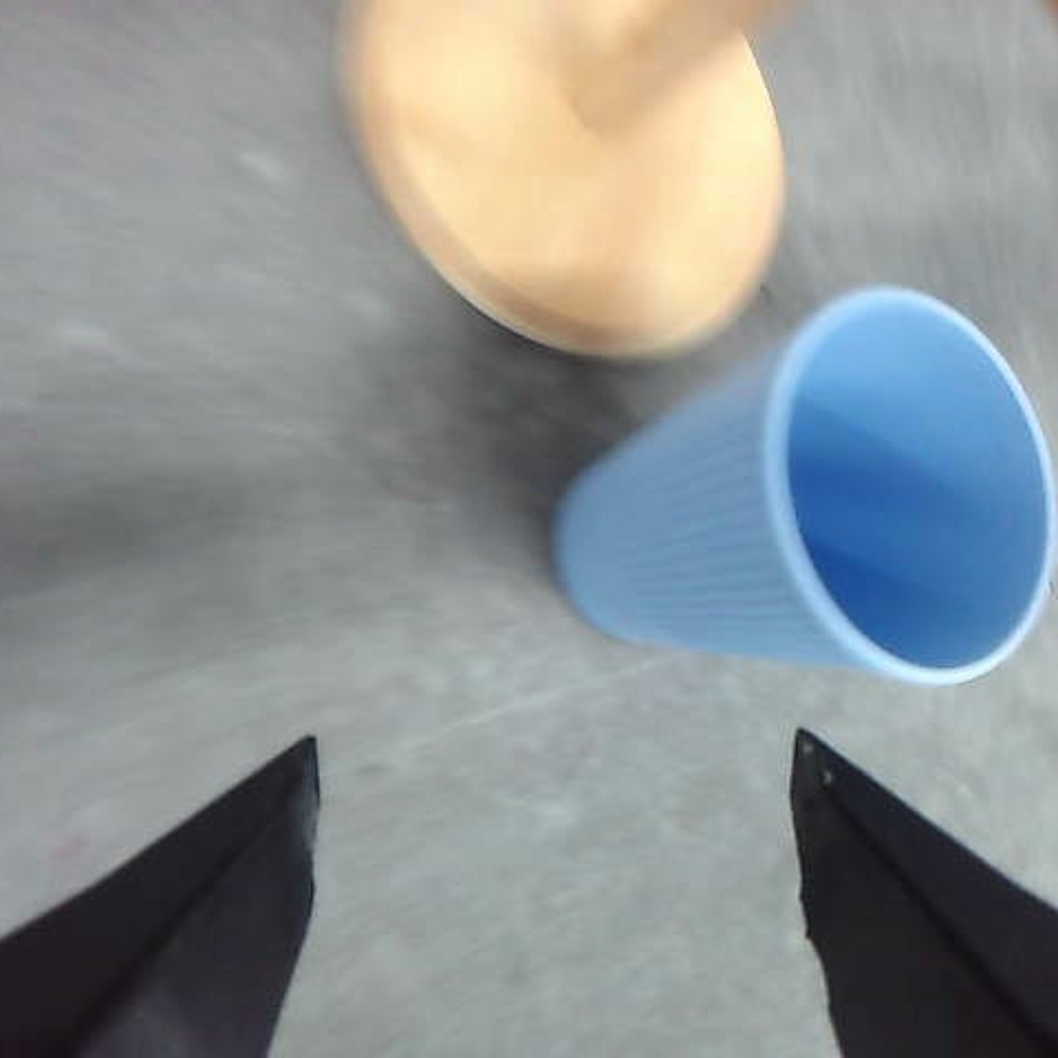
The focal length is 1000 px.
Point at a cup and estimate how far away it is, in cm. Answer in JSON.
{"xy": [843, 505], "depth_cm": 27.6}
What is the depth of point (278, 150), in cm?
27.0
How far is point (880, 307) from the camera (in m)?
0.217
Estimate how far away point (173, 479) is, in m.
0.243
